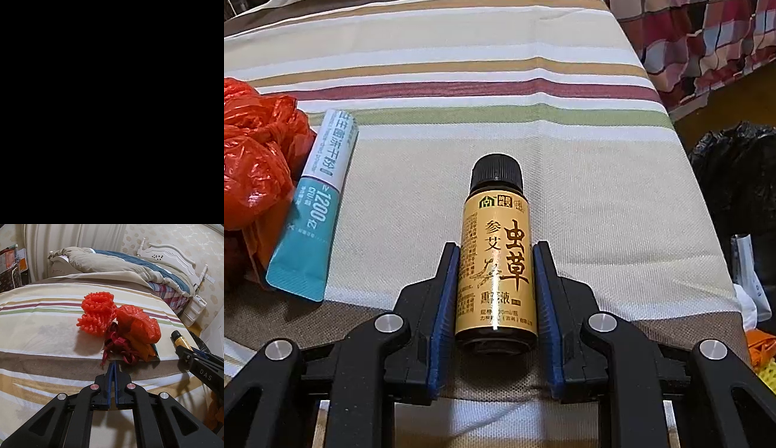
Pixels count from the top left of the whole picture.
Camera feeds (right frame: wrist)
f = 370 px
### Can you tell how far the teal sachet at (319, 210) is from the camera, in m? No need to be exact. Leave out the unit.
0.13

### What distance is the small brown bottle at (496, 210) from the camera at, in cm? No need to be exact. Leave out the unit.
12

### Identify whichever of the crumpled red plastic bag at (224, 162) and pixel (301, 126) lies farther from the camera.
pixel (301, 126)

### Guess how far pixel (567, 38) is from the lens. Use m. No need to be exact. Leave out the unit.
0.20

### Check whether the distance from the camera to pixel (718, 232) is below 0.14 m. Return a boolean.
False

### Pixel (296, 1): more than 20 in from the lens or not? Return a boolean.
False

